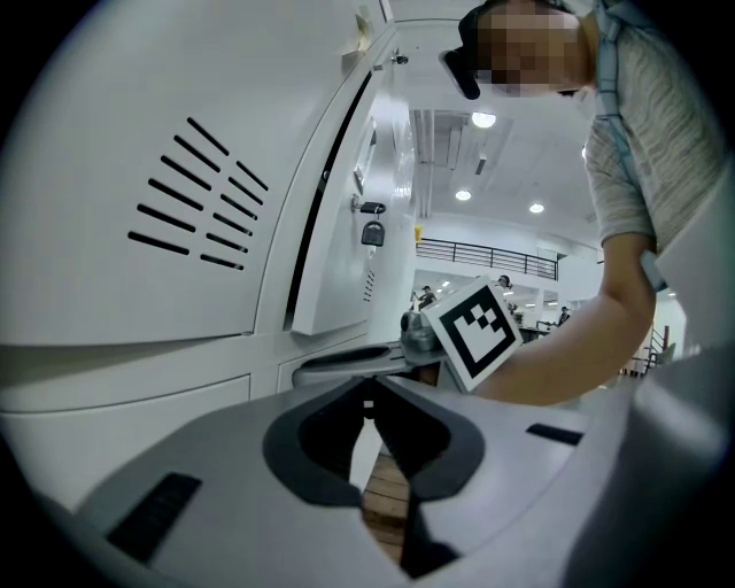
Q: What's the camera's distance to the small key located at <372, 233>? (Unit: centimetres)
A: 16.3 centimeters.
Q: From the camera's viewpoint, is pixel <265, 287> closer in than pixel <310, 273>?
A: Yes.
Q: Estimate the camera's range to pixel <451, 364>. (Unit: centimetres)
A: 10.7 centimeters.
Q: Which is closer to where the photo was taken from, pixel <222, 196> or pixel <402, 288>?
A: Pixel <222, 196>.
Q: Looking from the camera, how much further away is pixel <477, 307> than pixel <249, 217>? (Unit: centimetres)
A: 2.4 centimeters.
